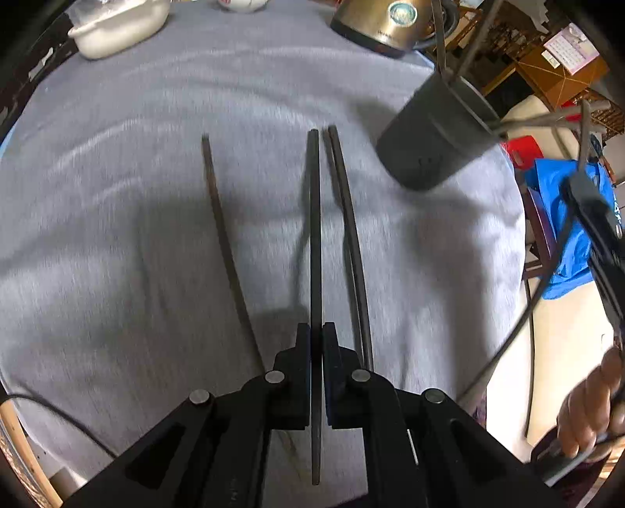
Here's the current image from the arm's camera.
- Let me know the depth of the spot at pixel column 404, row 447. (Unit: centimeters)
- 4.4 centimeters
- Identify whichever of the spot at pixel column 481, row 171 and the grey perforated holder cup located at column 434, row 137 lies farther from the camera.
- The spot at pixel column 481, row 171
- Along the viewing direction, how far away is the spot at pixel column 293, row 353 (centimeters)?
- 9.3 centimeters
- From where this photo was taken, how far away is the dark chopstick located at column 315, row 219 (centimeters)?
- 15.0 centimeters
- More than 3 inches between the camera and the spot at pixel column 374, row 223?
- Yes
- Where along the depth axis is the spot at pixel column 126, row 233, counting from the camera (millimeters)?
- 115 millimeters
